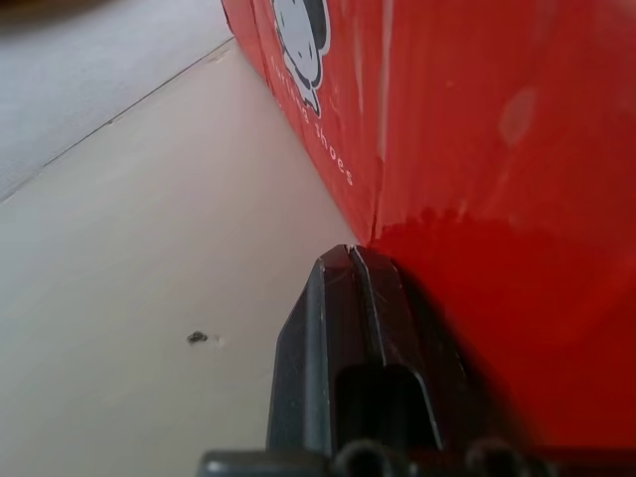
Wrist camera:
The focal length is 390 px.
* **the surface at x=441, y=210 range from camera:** 7cm
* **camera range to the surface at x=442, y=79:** 6cm
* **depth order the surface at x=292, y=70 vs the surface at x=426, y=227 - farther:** The surface at x=292, y=70
